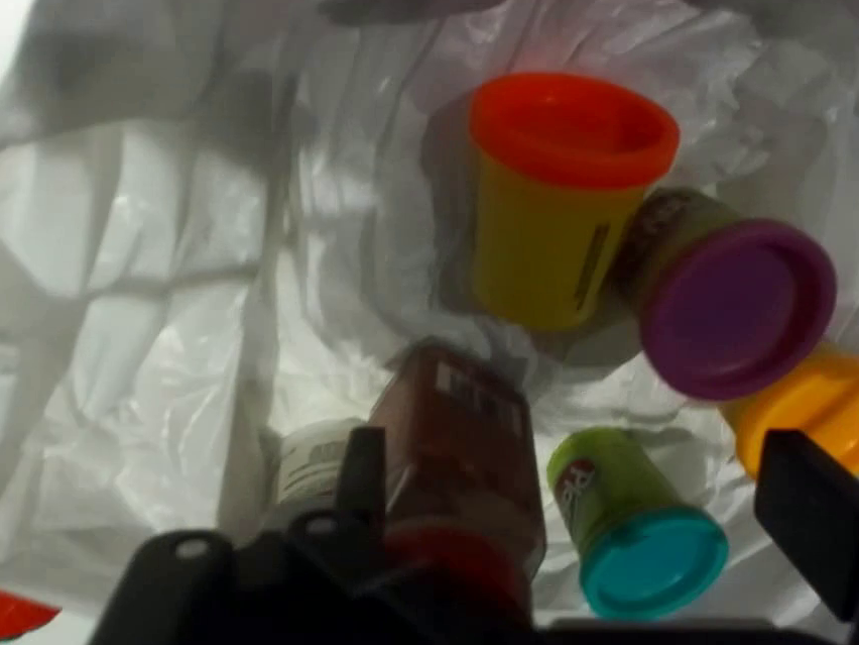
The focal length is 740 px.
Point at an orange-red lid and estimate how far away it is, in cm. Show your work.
Location: (575, 131)
Edge pixels: (470, 120), (678, 142)
Span in the image = √((678 − 470)² + (142 − 120)²) = 209 px
Physical span ≈ 5.0 cm
Depth = focal length × physical span / span in the image = 740 × 5.0 / 209 = 17.7 cm
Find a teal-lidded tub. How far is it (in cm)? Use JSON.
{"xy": [635, 532], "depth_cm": 22.6}
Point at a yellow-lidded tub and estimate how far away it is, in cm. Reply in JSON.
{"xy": [846, 406], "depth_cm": 21.5}
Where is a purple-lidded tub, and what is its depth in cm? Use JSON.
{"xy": [735, 305], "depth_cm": 19.4}
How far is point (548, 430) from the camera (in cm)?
26.5
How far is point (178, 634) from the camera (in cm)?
9.1
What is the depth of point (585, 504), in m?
0.246
